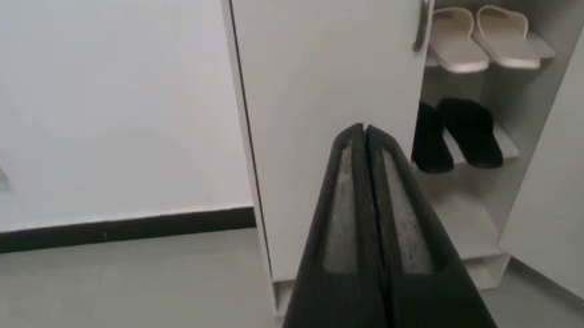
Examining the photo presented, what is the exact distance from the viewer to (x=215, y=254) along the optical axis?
1.052 metres

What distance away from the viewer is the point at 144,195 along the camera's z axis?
3.365 ft

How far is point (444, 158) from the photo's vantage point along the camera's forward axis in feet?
2.489

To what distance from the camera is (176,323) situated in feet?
3.096

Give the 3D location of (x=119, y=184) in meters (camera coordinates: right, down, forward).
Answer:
(-0.377, 0.045, 1.000)

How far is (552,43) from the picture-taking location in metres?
0.641

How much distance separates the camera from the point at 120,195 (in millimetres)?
1021

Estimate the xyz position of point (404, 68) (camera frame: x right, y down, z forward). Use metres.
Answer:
(0.145, -0.122, 0.549)

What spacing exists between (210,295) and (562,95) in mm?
789

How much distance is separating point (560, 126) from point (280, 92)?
1.440ft

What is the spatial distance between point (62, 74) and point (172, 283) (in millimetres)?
490

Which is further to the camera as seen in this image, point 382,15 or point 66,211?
point 66,211

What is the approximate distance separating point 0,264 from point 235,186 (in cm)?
57.3

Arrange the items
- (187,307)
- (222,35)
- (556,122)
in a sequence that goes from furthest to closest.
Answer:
(187,307)
(222,35)
(556,122)

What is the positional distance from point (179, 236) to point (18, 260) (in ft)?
1.207

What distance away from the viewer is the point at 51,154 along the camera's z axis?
93.4 centimetres

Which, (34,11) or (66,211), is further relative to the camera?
(66,211)

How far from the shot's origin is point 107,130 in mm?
905

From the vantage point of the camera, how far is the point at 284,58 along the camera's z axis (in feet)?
1.698

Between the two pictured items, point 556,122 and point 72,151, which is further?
point 72,151

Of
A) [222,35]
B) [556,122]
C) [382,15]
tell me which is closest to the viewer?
[382,15]

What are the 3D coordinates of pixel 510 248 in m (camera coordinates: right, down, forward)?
(0.432, 0.168, 0.833)

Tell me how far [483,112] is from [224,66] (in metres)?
0.500
